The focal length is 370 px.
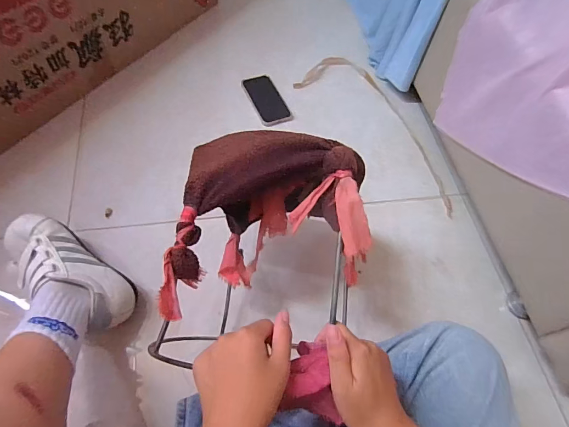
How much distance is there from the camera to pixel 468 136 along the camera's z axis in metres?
0.724

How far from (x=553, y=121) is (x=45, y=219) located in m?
0.822

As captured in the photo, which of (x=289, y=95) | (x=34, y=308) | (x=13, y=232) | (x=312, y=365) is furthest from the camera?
(x=289, y=95)

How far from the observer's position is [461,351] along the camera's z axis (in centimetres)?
45.6

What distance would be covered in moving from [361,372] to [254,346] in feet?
0.342

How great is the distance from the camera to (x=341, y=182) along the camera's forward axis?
0.401 meters

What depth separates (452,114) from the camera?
0.748 m

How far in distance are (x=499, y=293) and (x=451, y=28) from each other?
54.4 centimetres

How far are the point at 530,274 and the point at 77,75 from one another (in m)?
0.976

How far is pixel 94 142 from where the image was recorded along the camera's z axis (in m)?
0.788

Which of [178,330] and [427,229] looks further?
[427,229]

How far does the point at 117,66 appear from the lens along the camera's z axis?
0.883 metres

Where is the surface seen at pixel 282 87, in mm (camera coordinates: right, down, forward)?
(-4, -316, 924)

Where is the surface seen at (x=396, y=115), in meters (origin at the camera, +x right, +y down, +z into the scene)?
(0.280, -0.245, 0.923)

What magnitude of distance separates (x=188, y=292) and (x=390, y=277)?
0.394 metres

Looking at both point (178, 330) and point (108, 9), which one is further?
point (108, 9)

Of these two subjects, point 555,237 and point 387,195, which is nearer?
point 555,237

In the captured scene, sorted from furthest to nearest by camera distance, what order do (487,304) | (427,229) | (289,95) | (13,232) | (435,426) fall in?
(289,95), (427,229), (487,304), (13,232), (435,426)

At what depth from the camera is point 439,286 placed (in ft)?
2.390

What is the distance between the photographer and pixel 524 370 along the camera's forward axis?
2.170 ft

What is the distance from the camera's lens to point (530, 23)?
1.940 ft

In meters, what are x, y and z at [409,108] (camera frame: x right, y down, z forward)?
(0.313, -0.264, 0.926)

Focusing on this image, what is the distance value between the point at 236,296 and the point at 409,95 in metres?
0.659
